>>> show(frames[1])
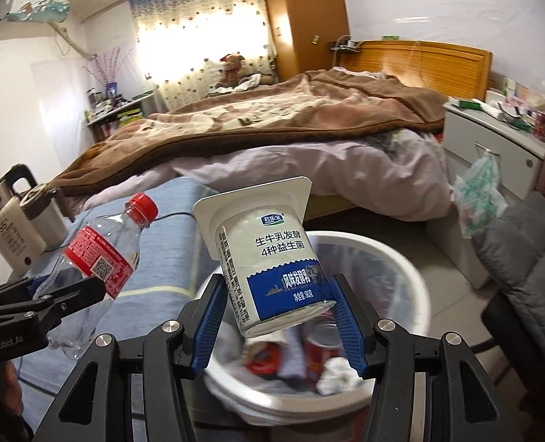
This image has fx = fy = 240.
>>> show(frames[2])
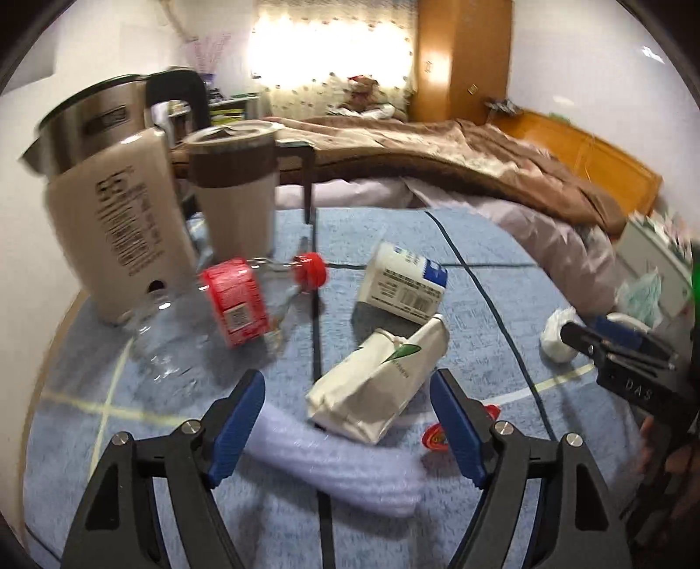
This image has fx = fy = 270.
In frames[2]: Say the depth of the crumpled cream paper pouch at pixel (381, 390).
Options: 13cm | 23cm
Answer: 13cm
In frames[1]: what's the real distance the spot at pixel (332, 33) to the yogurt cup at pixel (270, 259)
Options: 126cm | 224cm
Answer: 224cm
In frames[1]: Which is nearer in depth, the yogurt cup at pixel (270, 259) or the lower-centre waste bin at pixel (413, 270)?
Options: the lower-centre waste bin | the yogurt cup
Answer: the yogurt cup
